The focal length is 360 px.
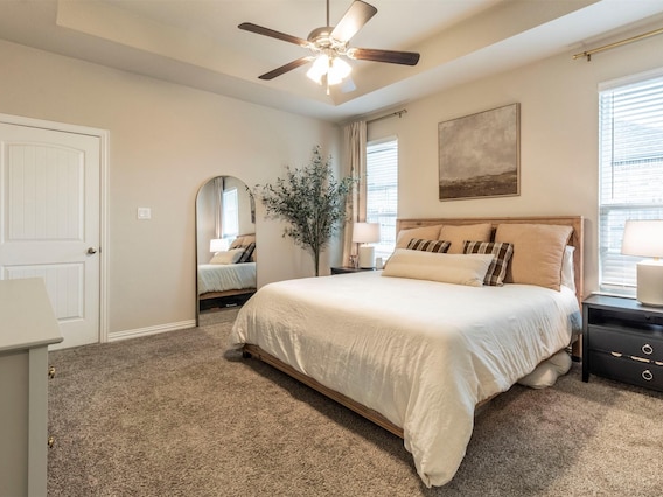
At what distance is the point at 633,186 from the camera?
9.06ft

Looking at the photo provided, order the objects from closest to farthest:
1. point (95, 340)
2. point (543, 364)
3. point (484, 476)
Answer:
point (484, 476) → point (543, 364) → point (95, 340)

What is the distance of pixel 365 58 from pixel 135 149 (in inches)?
99.1

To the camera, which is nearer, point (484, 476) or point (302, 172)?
point (484, 476)

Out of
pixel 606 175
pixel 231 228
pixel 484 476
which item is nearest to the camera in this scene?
pixel 484 476

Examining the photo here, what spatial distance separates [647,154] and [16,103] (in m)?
5.09

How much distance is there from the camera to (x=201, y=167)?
4135 millimetres

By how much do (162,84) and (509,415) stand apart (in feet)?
13.9

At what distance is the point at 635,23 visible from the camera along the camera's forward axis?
8.65 ft

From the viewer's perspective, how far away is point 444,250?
335 cm

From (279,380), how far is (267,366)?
0.99 feet

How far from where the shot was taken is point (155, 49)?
3.21m

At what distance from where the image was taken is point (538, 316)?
7.09 feet

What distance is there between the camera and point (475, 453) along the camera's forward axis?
1.70m

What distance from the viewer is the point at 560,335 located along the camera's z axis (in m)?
2.38

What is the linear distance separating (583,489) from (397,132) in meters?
3.95

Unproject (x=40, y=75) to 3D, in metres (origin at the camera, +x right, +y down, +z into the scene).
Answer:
(-2.51, -1.50, 3.22)

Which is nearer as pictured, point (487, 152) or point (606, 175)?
point (606, 175)

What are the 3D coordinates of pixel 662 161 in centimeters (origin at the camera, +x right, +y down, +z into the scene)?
(248, -65, 261)

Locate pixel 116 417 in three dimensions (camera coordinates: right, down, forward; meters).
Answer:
(-1.24, 0.97, 2.13)

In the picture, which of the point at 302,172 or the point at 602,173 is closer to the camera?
the point at 602,173

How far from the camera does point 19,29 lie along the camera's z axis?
2.89 metres

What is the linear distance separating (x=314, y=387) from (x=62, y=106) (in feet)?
10.9
